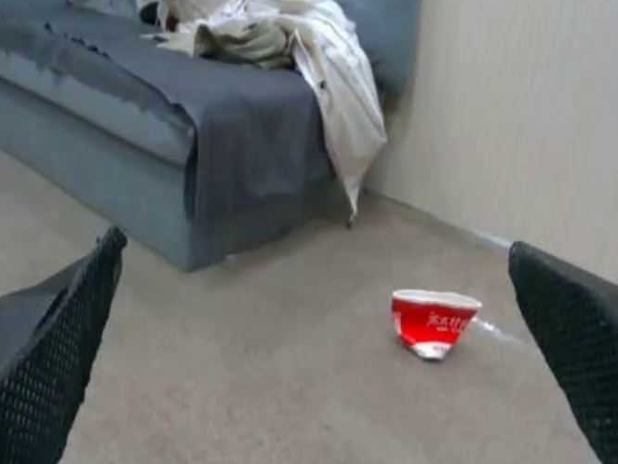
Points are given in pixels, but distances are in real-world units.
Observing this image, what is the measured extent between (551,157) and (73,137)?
1.164 meters

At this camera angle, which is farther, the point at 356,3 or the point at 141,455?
the point at 356,3

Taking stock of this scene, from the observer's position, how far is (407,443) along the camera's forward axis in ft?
2.027

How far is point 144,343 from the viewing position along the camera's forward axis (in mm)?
707

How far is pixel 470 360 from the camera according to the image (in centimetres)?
80.3

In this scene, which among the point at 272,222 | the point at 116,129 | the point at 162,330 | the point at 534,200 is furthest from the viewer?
the point at 534,200

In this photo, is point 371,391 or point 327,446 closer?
point 327,446

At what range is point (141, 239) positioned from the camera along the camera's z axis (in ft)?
3.182

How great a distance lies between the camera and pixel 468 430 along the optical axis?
0.654 meters

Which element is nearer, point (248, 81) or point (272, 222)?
point (248, 81)

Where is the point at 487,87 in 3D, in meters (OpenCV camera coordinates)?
(0.459, -0.279, 1.221)

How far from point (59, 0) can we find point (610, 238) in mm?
1858

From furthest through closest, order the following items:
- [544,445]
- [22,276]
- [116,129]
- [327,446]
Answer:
1. [116,129]
2. [22,276]
3. [544,445]
4. [327,446]

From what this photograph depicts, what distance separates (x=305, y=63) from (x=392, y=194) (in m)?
0.480

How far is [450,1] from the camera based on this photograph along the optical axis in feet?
4.065

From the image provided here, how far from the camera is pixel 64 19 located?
49.43 inches

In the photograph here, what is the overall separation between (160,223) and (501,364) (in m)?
0.676

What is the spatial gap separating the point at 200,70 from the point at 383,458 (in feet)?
2.242

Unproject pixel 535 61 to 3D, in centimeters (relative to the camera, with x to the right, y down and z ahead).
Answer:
(54.9, -31.0, 115.2)

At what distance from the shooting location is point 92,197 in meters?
1.062

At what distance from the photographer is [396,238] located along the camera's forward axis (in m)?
1.195

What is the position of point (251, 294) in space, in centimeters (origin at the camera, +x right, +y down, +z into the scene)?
(-11.3, 9.3, 87.0)

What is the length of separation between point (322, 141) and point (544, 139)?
563 millimetres
